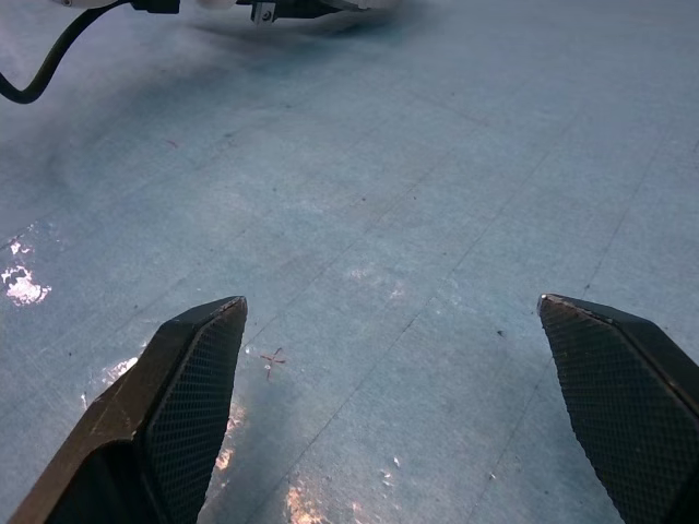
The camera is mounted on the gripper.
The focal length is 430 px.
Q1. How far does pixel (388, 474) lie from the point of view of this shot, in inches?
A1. around 3.8 in

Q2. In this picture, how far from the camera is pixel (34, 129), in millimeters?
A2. around 208 mm

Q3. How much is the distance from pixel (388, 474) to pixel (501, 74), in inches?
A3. around 8.3 in

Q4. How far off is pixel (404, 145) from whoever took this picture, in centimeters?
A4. around 18.6 cm

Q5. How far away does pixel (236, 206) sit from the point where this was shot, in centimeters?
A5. around 16.3 cm

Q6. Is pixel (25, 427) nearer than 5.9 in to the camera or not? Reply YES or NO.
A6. YES

